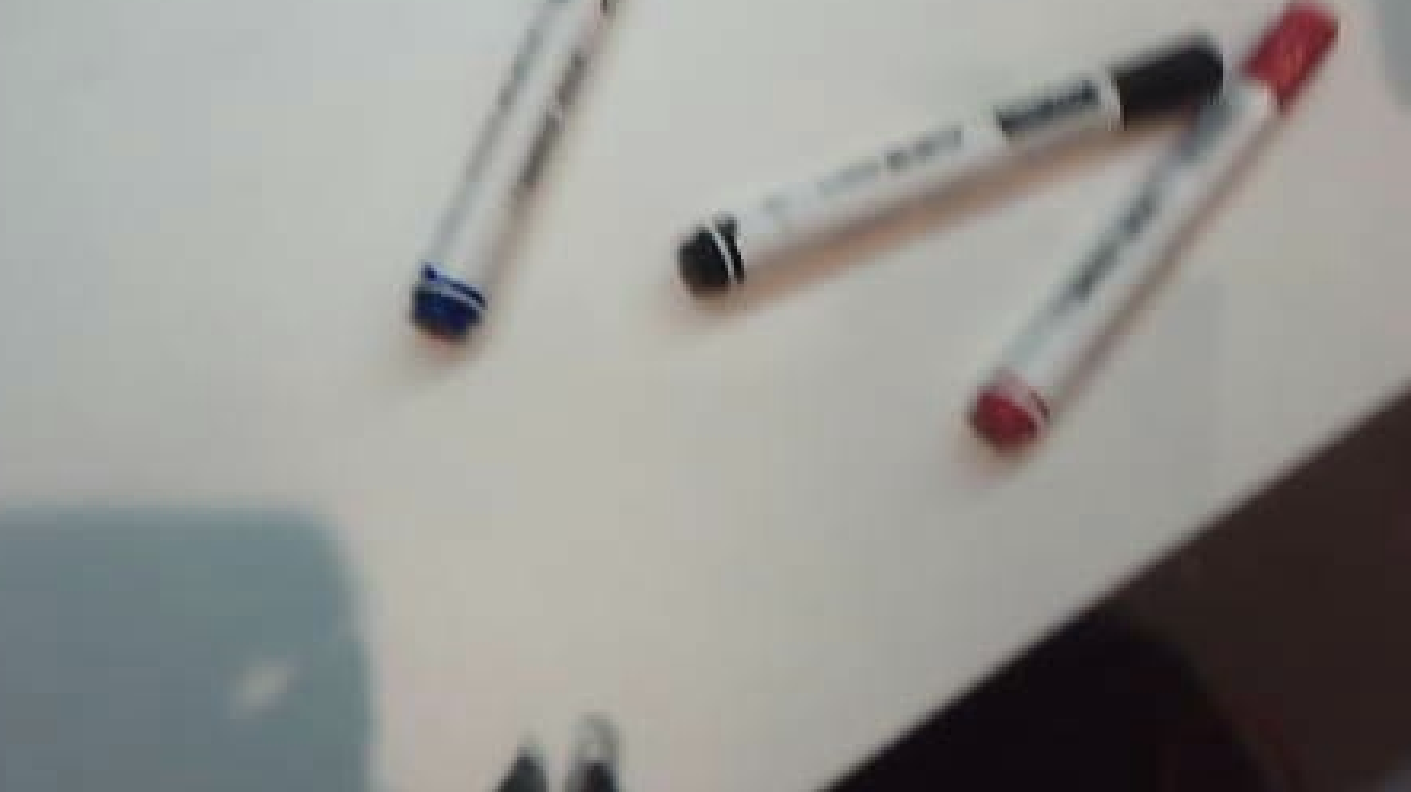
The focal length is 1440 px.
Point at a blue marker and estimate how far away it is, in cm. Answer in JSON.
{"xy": [553, 59], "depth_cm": 32.1}
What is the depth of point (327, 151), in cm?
31.5
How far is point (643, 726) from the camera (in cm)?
29.2
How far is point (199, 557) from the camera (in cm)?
28.4
